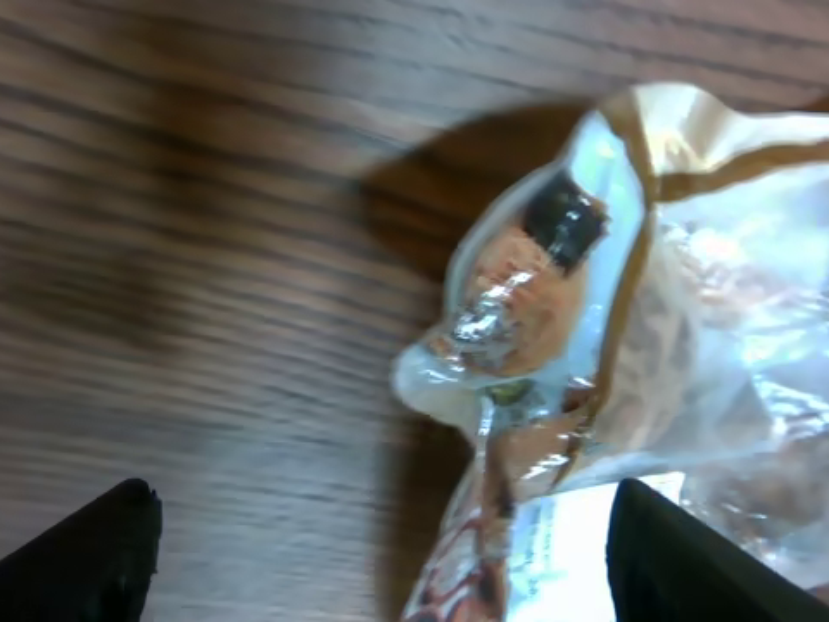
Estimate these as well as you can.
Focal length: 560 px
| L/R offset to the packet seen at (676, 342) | right: 6.0 centimeters |
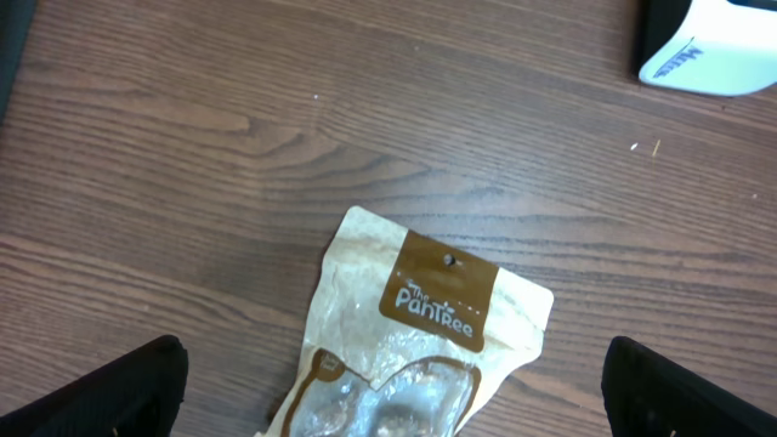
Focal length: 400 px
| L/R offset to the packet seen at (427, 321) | right: 2.6 centimeters |
